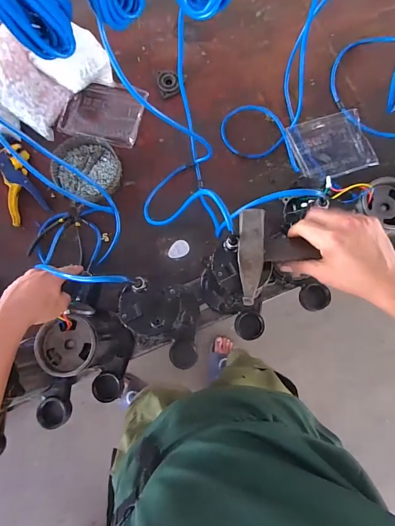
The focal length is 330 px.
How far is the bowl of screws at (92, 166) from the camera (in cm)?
71.2
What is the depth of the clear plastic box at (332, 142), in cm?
73.1
